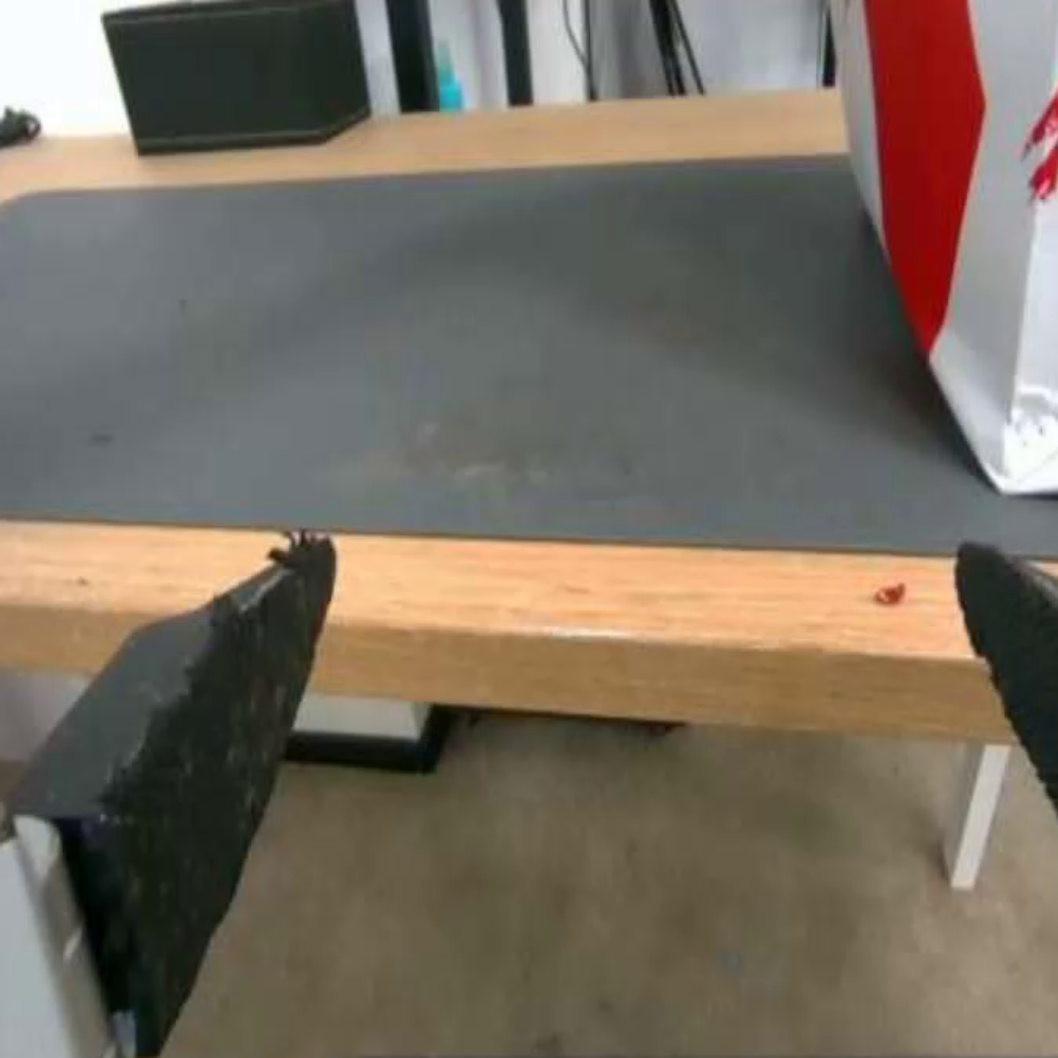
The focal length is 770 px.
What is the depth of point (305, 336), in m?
0.376
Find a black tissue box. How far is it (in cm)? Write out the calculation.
Location: (237, 71)
Opposite edges: (118, 81), (364, 63)
Apparent size = √((364 − 118)² + (81 − 63)²) = 247 px
True size ≈ 22.9 cm
Depth = focal length × true size / apparent size = 770 × 22.9 / 247 = 71.4 cm
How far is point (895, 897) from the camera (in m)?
1.085
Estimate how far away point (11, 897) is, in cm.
6.8
